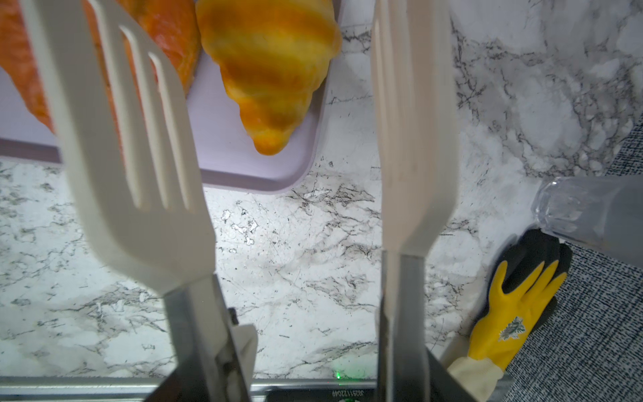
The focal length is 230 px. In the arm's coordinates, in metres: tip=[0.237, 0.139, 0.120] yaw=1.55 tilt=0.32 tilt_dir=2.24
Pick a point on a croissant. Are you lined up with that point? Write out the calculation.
Croissant: at (275, 70)
Going straight down, the gripper lands at: (283, 222)
Gap right in the picture: about -0.007 m
Gap up in the picture: about 0.104 m
Picture right, in the arm's axes = (cos(yaw), sin(yaw)) = (cos(1.55), sin(1.55)) = (0.021, 1.000)
Picture up, in the arm's axes = (-sin(yaw), cos(yaw)) = (-1.000, 0.021)
Move = gap right * picture right + gap up * picture up = -0.007 * (0.021, 1.000) + 0.104 * (-1.000, 0.021) = (-0.104, -0.005) m
Target = tip + move = (0.237, 0.139) + (-0.104, -0.005) = (0.133, 0.134) m
Distance to move = sqrt((-0.104)^2 + (-0.005)^2) = 0.104 m
Lined up (within 0.02 m)? 0.104 >= 0.02, so no
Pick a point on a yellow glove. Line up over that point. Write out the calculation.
Yellow glove: at (505, 313)
Going straight down, the gripper lands at: (283, 222)
Gap right in the picture: about 0.255 m
Gap up in the picture: about -0.121 m
Picture right, in the arm's axes = (cos(yaw), sin(yaw)) = (cos(1.55), sin(1.55)) = (0.021, 1.000)
Picture up, in the arm's axes = (-sin(yaw), cos(yaw)) = (-1.000, 0.021)
Move = gap right * picture right + gap up * picture up = 0.255 * (0.021, 1.000) + (-0.121) * (-1.000, 0.021) = (0.126, 0.252) m
Target = tip + move = (0.237, 0.139) + (0.126, 0.252) = (0.363, 0.391) m
Distance to move = sqrt(0.126^2 + 0.252^2) = 0.282 m
Lined up to begin with (within 0.02 m)? 0.282 >= 0.02, so no
